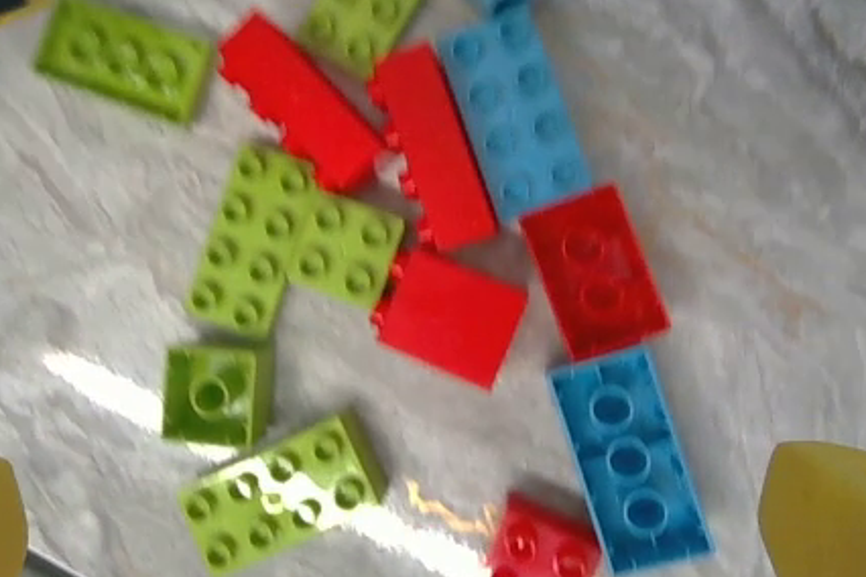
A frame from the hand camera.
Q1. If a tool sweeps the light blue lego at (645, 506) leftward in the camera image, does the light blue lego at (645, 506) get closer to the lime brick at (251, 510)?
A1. yes

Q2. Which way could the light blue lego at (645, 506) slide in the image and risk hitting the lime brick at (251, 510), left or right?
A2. left

